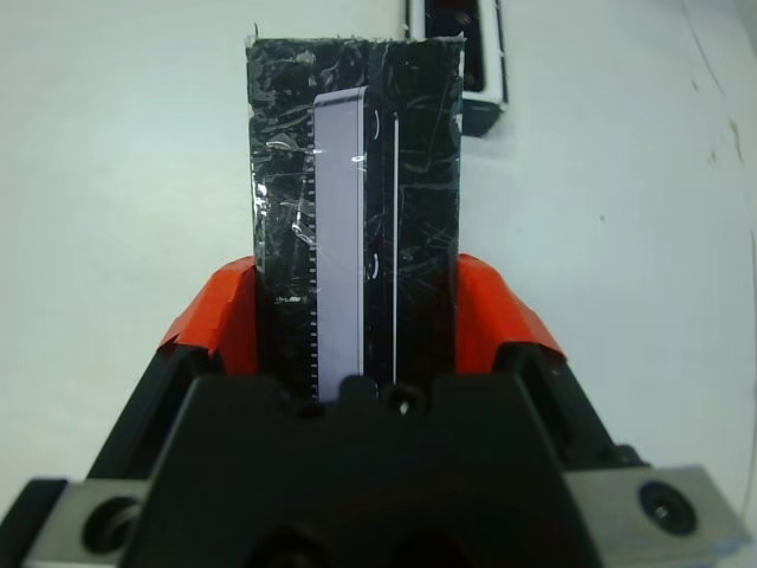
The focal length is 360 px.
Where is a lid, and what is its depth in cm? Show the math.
Location: (354, 213)
Edge pixels: (254, 219), (457, 217)
Apparent size = √((457 − 254)² + (219 − 217)²) = 203 px
Actual size ≈ 6.3 cm
Depth = focal length × actual size ÷ apparent size = 360 × 6.3 ÷ 203 = 11.2 cm
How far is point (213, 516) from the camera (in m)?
0.04
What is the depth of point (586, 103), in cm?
19.6
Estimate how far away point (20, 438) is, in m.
0.13
